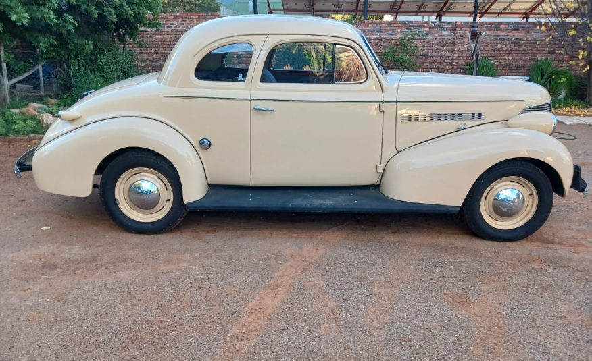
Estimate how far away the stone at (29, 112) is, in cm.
889.1
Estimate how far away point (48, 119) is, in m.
8.76
